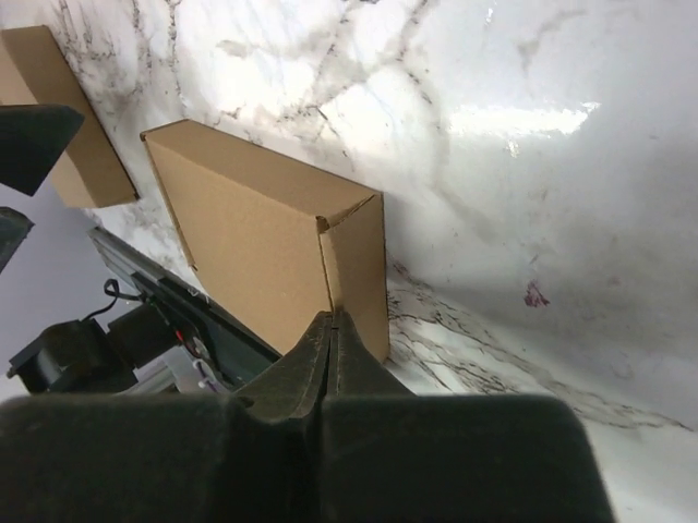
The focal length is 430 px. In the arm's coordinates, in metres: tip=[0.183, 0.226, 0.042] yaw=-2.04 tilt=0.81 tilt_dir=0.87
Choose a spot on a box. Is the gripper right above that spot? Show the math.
Box: at (281, 236)
Spot straight below the gripper: (372, 293)
Error right in the image ~ -0.026 m
Error up in the image ~ 0.023 m
Image right, in the arm's axes = (cos(yaw), sin(yaw)) = (cos(-2.04), sin(-2.04)) = (-0.452, -0.892)
Image up, in the arm's axes = (-sin(yaw), cos(yaw)) = (0.892, -0.452)
Move = error right * image right + error up * image up = -0.026 * (-0.452, -0.892) + 0.023 * (0.892, -0.452) = (0.032, 0.013) m
New position = tip + move = (0.183, 0.226) + (0.032, 0.013) = (0.215, 0.239) m
Length of the move = sqrt(0.032**2 + 0.013**2) = 0.035 m
Lined up (within 0.02 m)? 0.035 >= 0.02, so no
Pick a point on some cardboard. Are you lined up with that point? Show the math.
Cardboard: at (88, 174)
Spot straight below the gripper: (372, 293)
Error right in the image ~ -0.283 m
Error up in the image ~ -0.049 m (measured parallel to the ground, though from here the point appears above the landing spot)
Image right, in the arm's axes = (cos(yaw), sin(yaw)) = (cos(-2.04), sin(-2.04)) = (-0.452, -0.892)
Image up, in the arm's axes = (-sin(yaw), cos(yaw)) = (0.892, -0.452)
Move = error right * image right + error up * image up = -0.283 * (-0.452, -0.892) + (-0.049) * (0.892, -0.452) = (0.084, 0.275) m
New position = tip + move = (0.183, 0.226) + (0.084, 0.275) = (0.267, 0.501) m
Length of the move = sqrt(0.084**2 + 0.275**2) = 0.288 m
Lined up (within 0.02 m)? 0.288 >= 0.02, so no
